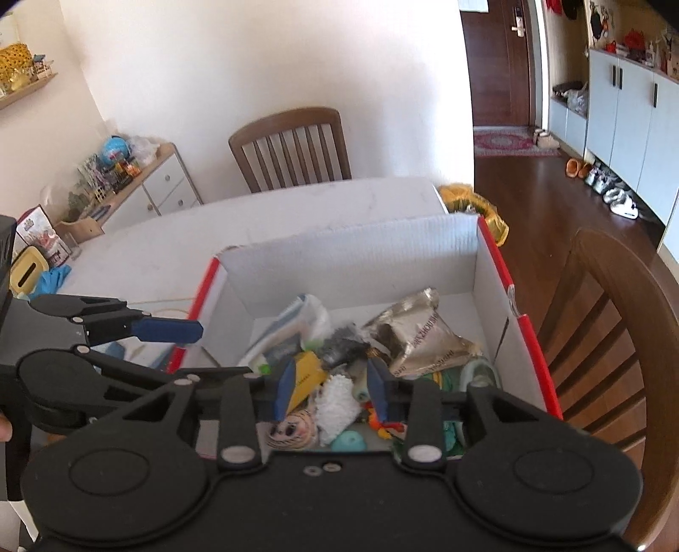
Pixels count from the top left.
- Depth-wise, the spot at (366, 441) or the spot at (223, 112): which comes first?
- the spot at (366, 441)
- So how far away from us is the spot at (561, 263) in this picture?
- 126.1 cm
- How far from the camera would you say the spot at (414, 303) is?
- 32.1 cm
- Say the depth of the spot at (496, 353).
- 26.2 cm
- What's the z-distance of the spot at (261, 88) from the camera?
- 104.7 cm
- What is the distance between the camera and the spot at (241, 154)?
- 115.3 cm
